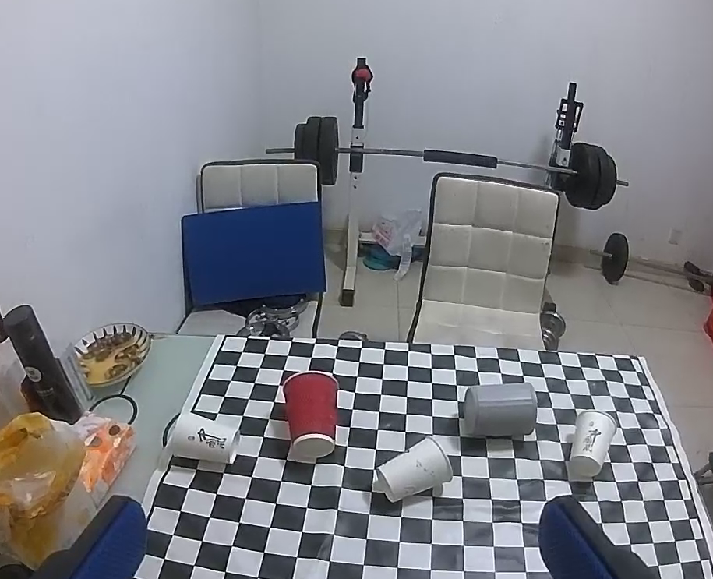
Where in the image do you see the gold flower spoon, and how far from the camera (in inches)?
no gold flower spoon in this image
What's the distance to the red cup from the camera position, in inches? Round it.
approx. 26 inches
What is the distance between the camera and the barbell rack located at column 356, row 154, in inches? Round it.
approx. 85 inches
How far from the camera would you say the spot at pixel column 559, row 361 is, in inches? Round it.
approx. 34 inches
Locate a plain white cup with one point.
column 413, row 469
